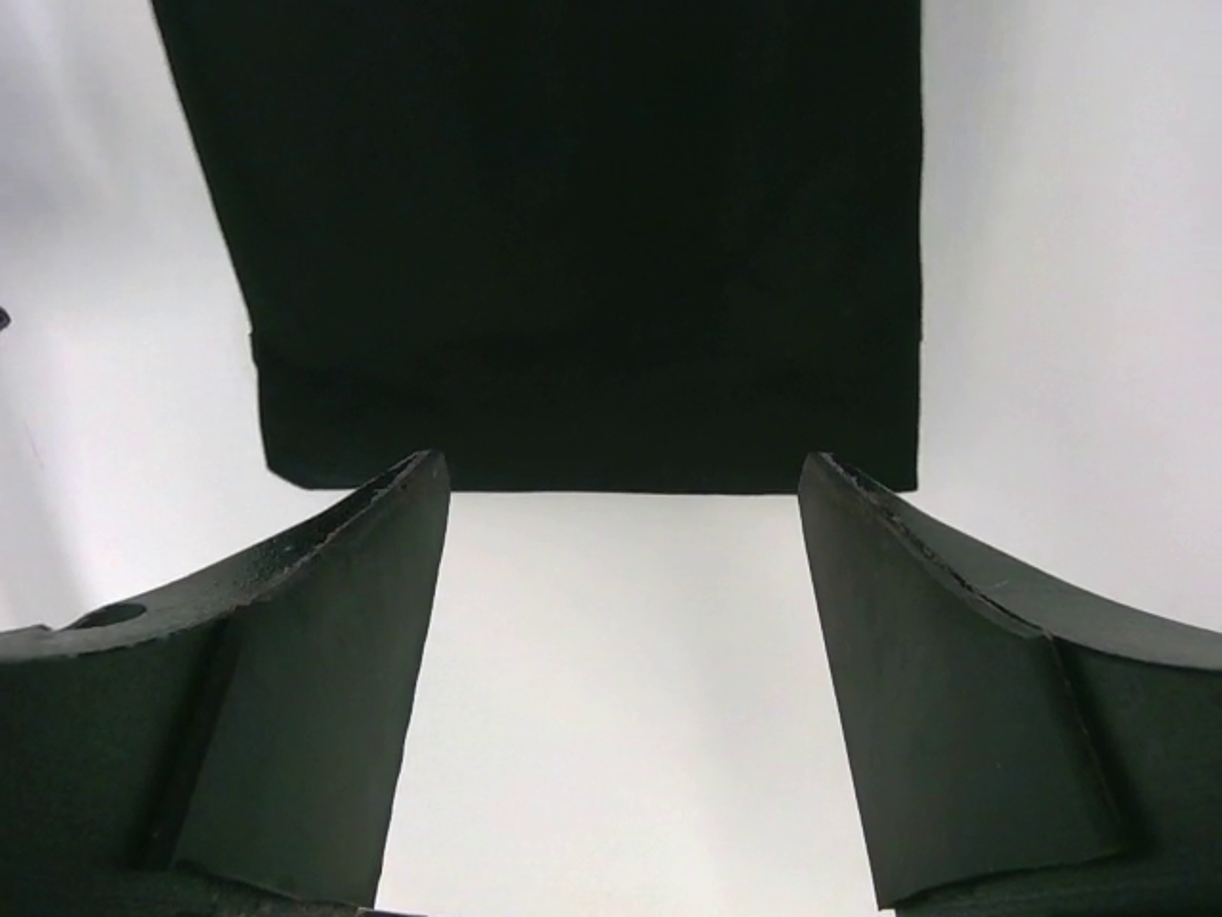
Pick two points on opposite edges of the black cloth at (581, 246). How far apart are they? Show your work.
Actual size ≈ 30.3 cm
Endpoints: (230, 246), (917, 246)
Size in the image = 917 - 230 = 687 px
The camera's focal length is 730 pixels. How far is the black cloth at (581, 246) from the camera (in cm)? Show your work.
Depth = focal length * actual size / size in the image = 730 * 30.3 / 687 = 32.2 cm
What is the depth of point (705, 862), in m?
0.38
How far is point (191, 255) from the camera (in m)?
0.37
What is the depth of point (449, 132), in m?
0.31
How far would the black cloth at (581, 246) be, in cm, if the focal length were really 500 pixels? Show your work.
Depth = focal length * actual size / size in the image = 500 * 30.3 / 687 = 22.1 cm
